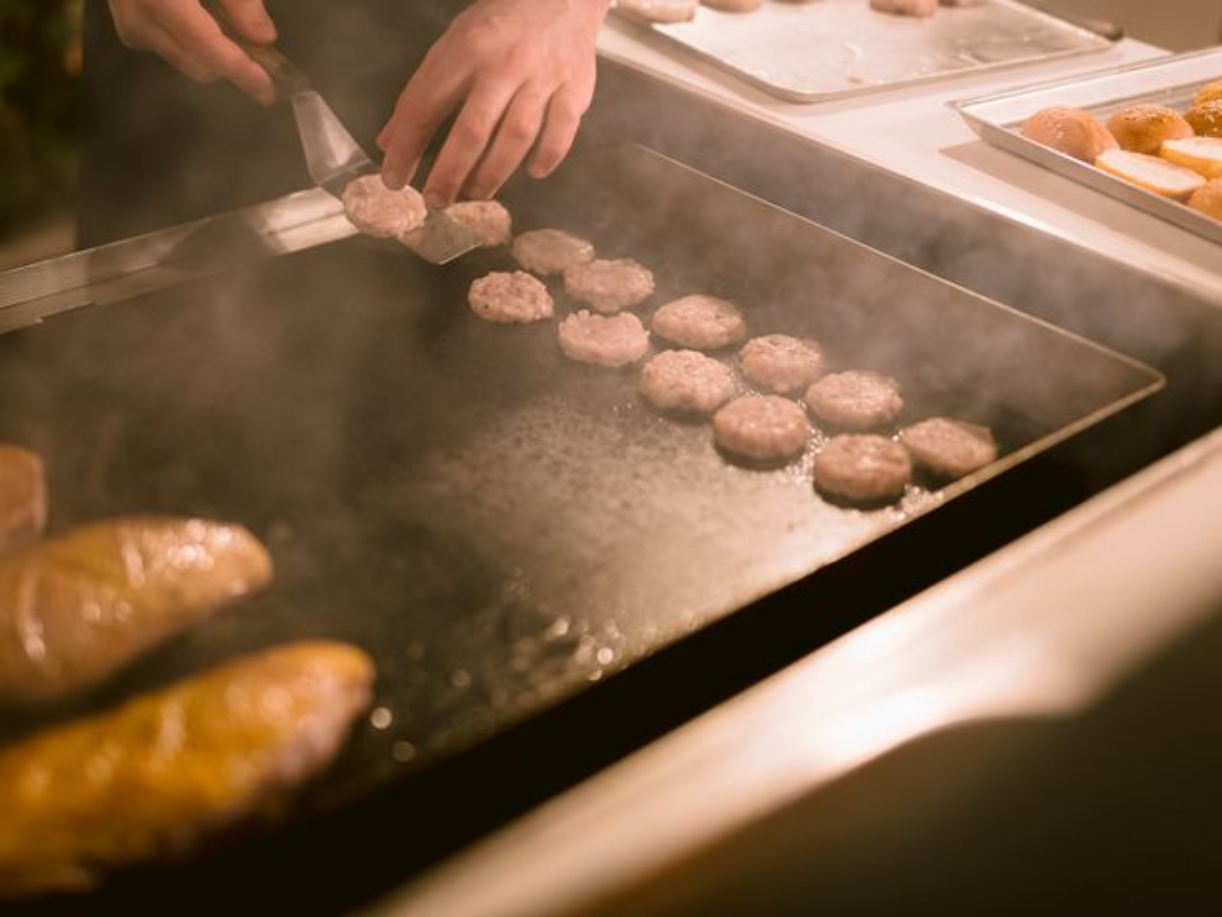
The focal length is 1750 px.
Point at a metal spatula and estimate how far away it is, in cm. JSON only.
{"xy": [350, 157], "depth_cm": 126.7}
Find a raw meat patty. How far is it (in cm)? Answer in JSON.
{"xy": [760, 426], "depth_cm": 109.7}
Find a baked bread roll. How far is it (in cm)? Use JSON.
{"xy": [1070, 132], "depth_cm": 129.5}
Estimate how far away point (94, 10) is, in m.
1.432
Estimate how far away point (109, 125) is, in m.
1.462
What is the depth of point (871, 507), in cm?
105.7
